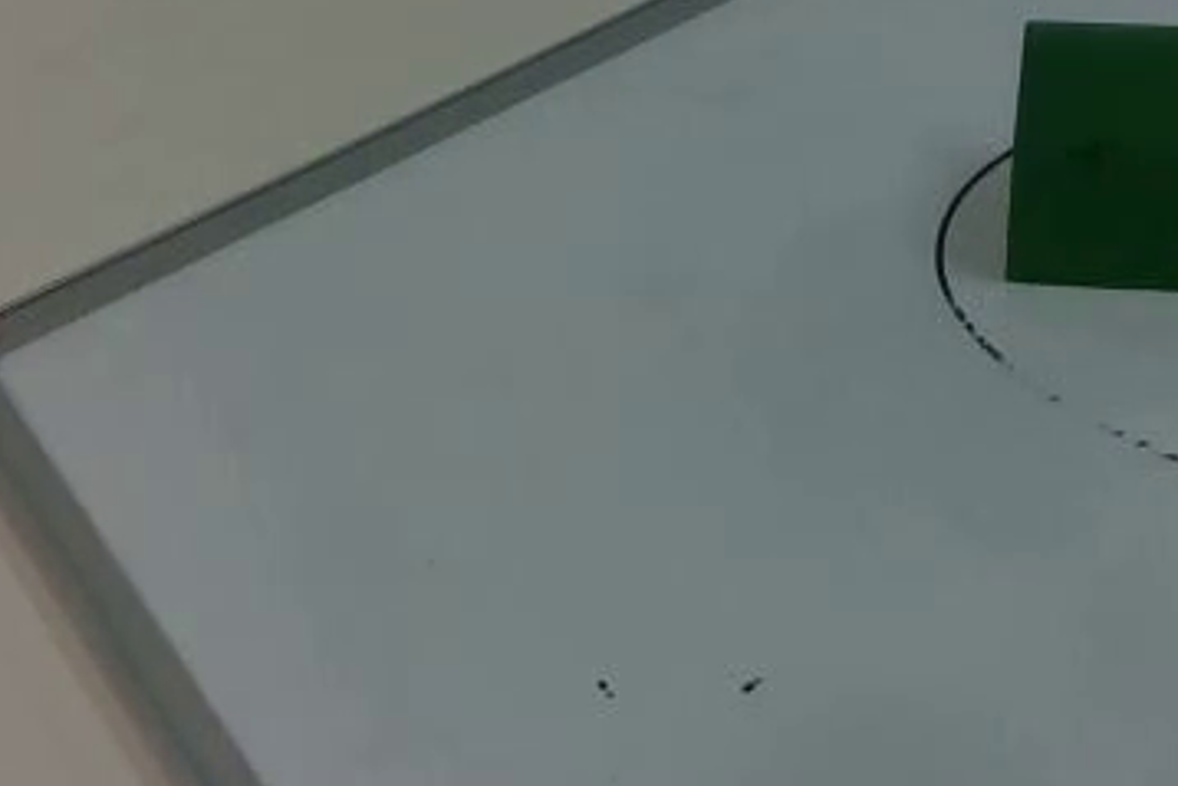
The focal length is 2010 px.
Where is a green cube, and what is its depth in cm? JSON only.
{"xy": [1113, 172], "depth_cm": 50.6}
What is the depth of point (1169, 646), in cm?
46.0
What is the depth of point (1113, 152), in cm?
50.2
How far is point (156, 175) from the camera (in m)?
0.60
